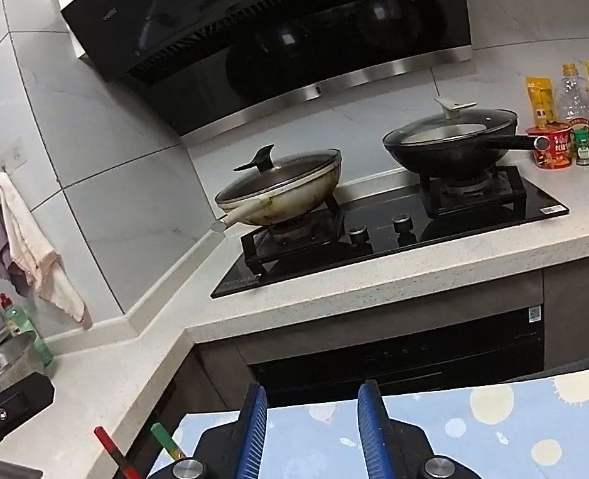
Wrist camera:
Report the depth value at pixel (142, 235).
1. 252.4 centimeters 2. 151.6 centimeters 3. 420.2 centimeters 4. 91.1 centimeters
4. 91.1 centimeters
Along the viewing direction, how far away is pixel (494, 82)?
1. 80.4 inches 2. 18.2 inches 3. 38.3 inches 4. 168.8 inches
3. 38.3 inches
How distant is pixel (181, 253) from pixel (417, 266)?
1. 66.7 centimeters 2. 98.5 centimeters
1. 66.7 centimeters
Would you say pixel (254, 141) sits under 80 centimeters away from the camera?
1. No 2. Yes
1. No
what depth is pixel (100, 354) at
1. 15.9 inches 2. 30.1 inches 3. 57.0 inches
2. 30.1 inches
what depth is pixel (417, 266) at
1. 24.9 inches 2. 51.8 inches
1. 24.9 inches
